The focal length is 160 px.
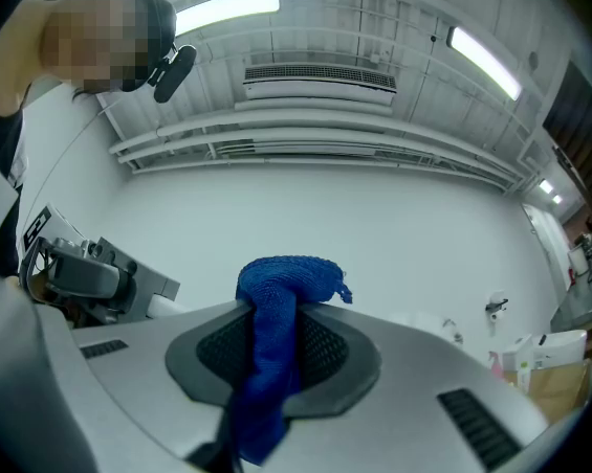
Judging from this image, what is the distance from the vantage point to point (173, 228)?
1.110 m

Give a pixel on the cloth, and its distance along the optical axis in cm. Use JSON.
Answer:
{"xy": [280, 305], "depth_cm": 8.8}

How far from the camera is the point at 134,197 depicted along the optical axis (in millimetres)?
1289

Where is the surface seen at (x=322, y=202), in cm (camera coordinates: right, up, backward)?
(21.7, 27.7, -127.3)

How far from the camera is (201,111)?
1.206 m

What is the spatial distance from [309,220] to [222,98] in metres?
1.487

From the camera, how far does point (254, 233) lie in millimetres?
1111

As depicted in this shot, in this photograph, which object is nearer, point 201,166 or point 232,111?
point 232,111

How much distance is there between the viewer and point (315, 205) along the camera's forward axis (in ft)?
4.114

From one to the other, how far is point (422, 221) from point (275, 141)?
1.541 m

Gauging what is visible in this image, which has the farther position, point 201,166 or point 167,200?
point 201,166

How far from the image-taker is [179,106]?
3.616 ft

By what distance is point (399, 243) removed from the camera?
109.9 centimetres

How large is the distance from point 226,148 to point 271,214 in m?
0.904

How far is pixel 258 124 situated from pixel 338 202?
101.1cm

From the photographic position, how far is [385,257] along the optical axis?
3.421 feet

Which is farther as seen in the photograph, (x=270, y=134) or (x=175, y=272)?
(x=270, y=134)

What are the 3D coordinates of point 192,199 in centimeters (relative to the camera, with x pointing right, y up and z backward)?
(-97.1, 34.1, -127.2)
